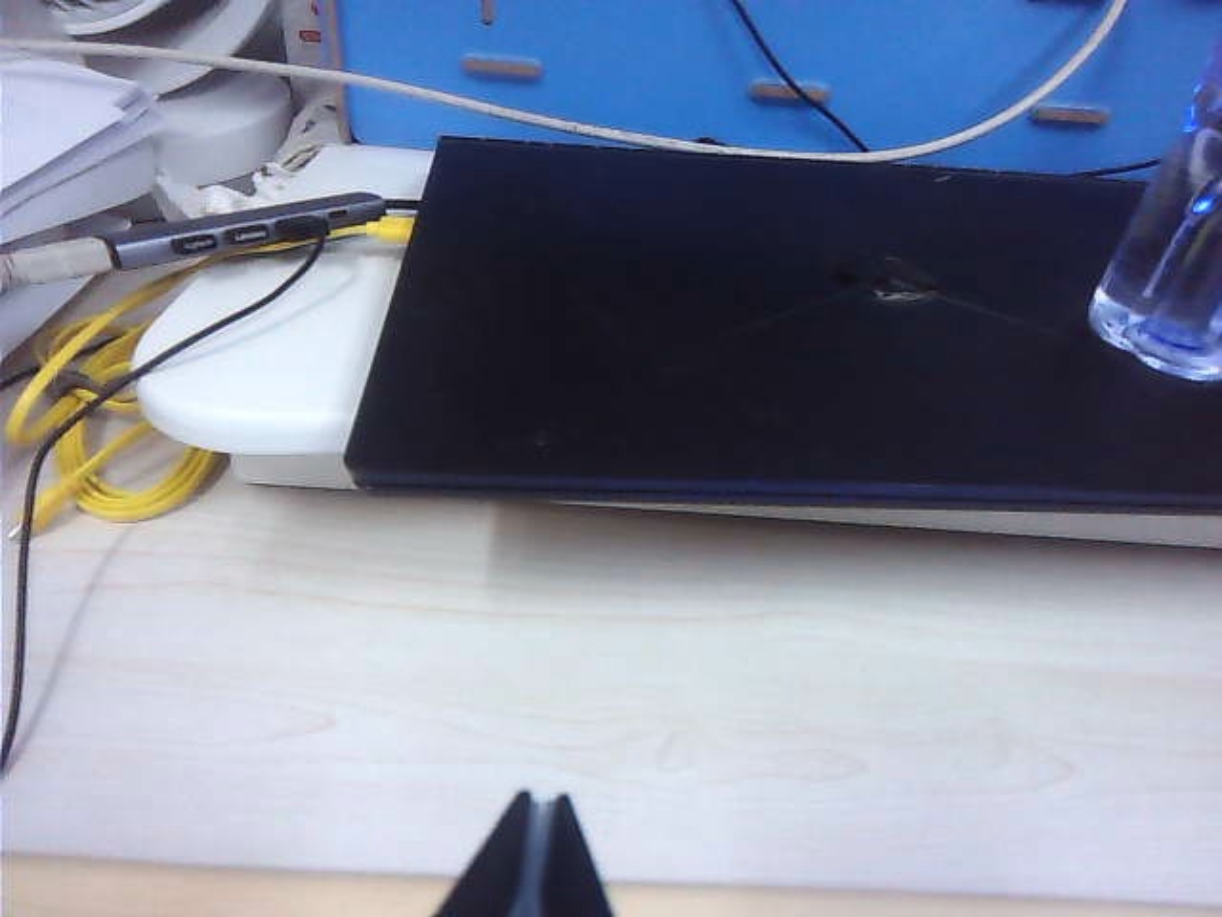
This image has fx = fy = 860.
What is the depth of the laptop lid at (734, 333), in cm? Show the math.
Actual size ≈ 25.1 cm
Edge pixels: (390, 310), (1137, 360)
Apparent size = sqrt((1137 - 390)^2 + (360 - 310)^2) = 749 px
Distance = focal length * actual size / apparent size = 860 * 25.1 / 749 = 28.8 cm
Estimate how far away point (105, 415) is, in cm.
33.0
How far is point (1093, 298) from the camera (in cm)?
32.7
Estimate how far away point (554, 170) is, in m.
0.390
